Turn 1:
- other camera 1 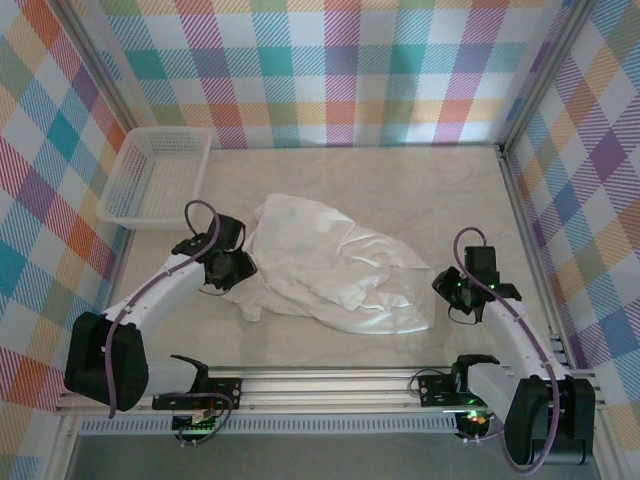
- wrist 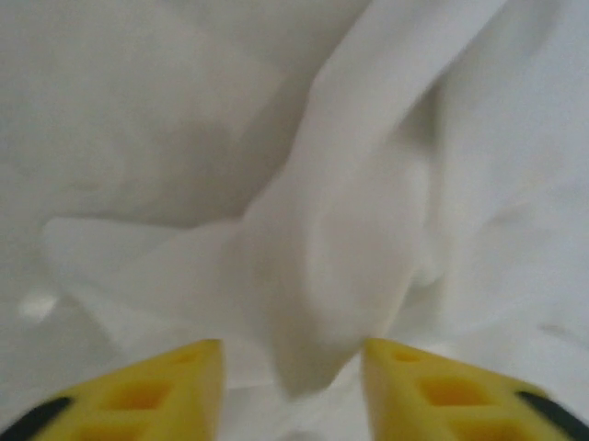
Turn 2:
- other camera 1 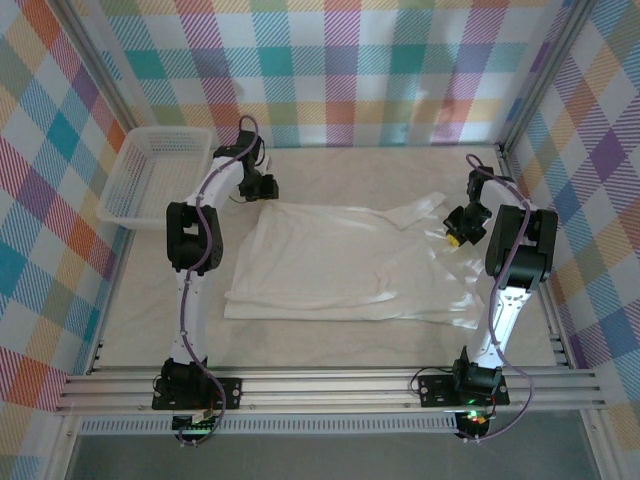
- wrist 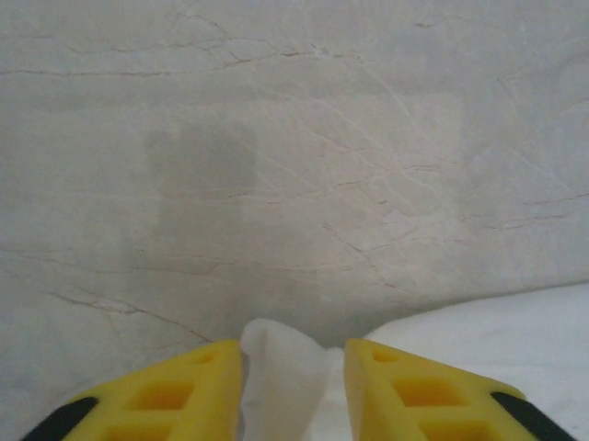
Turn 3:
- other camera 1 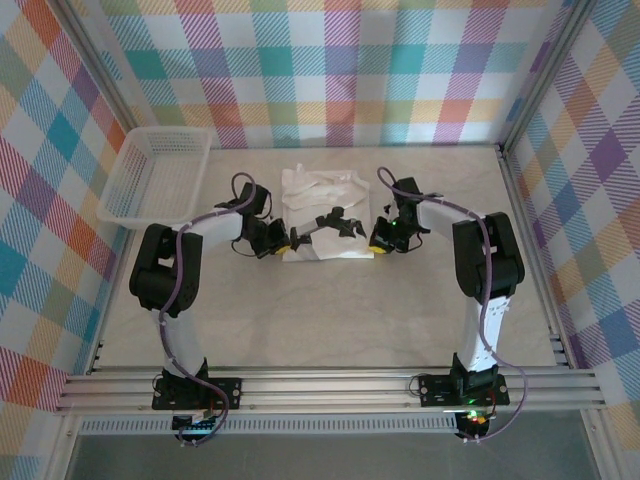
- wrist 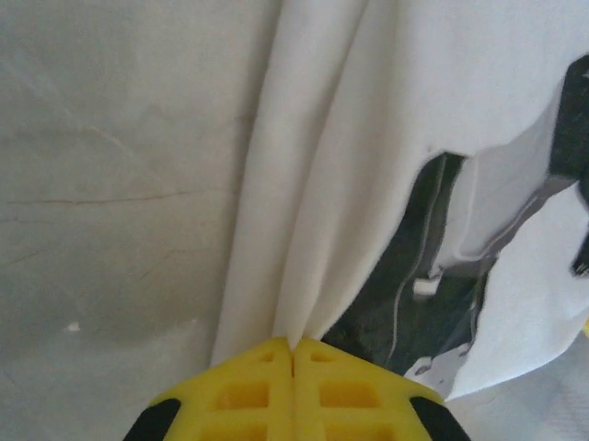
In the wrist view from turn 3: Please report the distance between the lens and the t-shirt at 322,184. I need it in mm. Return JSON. {"estimate_mm": 86}
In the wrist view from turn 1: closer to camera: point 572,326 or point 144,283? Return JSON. {"estimate": "point 144,283"}
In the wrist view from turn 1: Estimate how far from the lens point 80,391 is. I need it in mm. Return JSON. {"estimate_mm": 66}
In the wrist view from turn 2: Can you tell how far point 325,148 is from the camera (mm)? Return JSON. {"estimate_mm": 114}
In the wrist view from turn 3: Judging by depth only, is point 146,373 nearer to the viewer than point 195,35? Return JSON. {"estimate": false}
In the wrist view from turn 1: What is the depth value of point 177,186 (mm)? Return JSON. {"estimate_mm": 144}
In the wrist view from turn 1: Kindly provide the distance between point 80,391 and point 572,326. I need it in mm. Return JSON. {"estimate_mm": 258}
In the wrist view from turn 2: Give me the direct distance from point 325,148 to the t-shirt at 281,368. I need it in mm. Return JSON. {"estimate_mm": 70}
